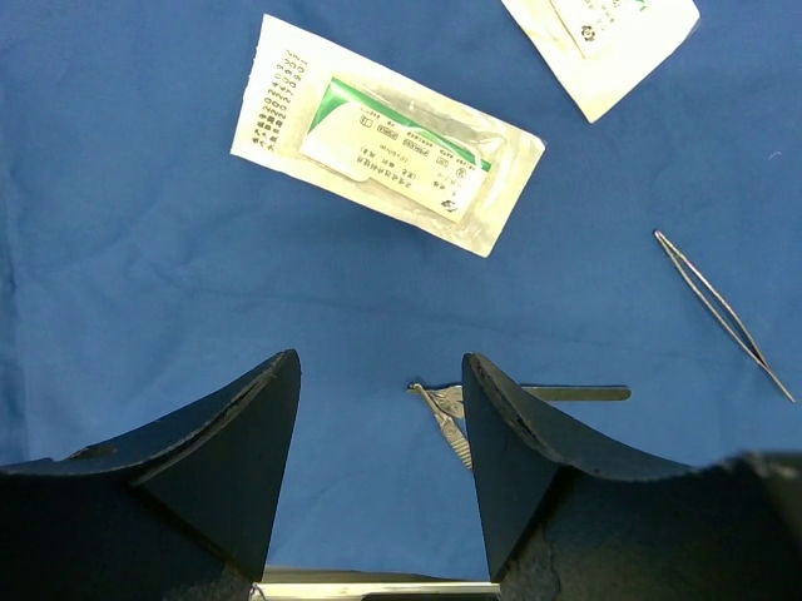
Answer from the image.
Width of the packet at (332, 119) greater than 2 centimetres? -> Yes.
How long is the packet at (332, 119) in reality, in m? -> 0.129 metres.
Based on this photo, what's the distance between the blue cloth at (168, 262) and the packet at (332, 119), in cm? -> 10.7 centimetres.
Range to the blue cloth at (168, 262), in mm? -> 241 millimetres.
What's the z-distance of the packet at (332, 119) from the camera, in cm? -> 21.5 centimetres.
